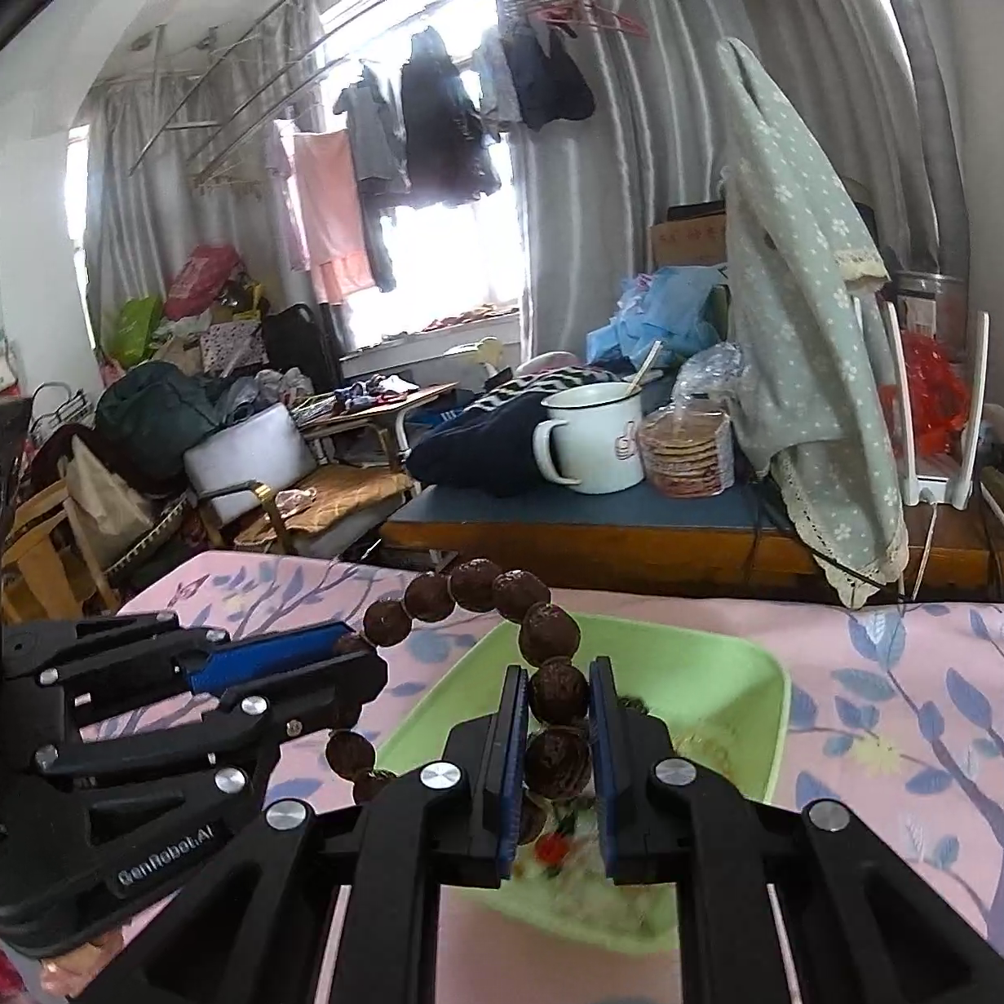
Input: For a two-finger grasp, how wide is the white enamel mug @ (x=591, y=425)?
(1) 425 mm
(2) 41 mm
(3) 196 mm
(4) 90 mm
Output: 4
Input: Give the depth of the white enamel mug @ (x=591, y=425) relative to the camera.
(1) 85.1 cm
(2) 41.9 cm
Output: 2
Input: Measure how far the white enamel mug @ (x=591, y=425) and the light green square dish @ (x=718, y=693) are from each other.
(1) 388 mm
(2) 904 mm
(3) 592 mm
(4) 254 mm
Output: 4
